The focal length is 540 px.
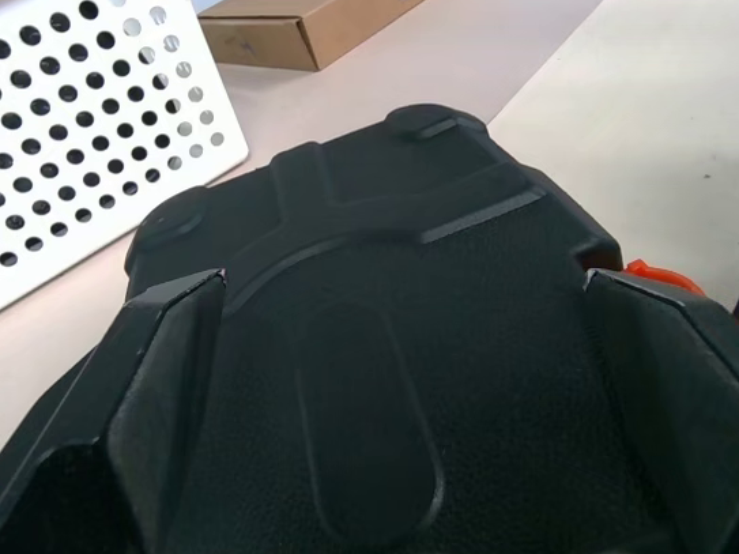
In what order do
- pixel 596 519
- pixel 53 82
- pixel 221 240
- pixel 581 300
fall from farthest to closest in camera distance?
pixel 53 82, pixel 221 240, pixel 581 300, pixel 596 519

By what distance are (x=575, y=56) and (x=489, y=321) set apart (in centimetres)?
28.0

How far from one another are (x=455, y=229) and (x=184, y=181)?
23.1 cm

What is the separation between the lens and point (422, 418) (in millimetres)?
90

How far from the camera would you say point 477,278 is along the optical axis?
0.11 meters

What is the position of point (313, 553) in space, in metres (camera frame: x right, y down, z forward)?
(-0.008, 0.040, 0.078)

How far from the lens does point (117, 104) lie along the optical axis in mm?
278

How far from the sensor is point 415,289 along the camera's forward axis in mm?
113

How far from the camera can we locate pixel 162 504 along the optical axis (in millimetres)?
70

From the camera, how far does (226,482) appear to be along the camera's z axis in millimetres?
89

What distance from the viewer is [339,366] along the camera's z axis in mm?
101

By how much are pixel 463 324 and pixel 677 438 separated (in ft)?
0.14

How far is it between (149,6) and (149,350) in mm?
261

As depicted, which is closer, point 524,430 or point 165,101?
point 524,430

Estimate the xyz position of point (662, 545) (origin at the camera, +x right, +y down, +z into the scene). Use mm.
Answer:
(39, 36, 72)

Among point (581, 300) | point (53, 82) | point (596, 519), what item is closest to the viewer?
point (596, 519)

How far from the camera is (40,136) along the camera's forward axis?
0.26m

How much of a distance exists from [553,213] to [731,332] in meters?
0.06

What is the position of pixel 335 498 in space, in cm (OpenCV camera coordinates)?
(-0.5, 3.4, 8.3)

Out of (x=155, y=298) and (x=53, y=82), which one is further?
(x=53, y=82)

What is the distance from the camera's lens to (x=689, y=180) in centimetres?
21.3

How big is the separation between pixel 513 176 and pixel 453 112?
0.176ft

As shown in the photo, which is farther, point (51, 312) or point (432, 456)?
point (51, 312)
